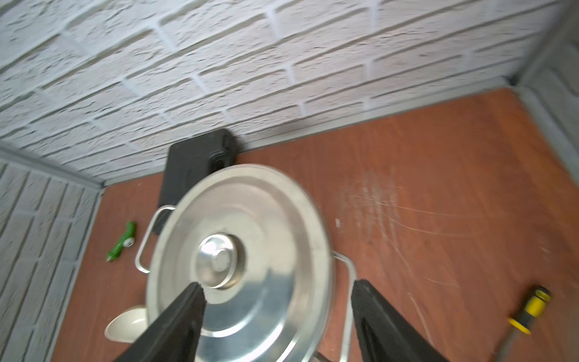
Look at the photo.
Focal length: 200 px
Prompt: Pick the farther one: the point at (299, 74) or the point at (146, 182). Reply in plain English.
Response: The point at (146, 182) is farther.

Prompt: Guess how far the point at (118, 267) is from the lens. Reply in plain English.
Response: It's roughly 0.554 m from the lens.

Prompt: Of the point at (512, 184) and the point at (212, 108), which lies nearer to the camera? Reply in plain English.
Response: The point at (512, 184) is nearer.

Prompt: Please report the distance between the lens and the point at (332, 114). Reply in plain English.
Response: The camera is 0.490 m from the point at (332, 114).

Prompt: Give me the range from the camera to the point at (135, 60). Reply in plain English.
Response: Maybe 0.346 m.

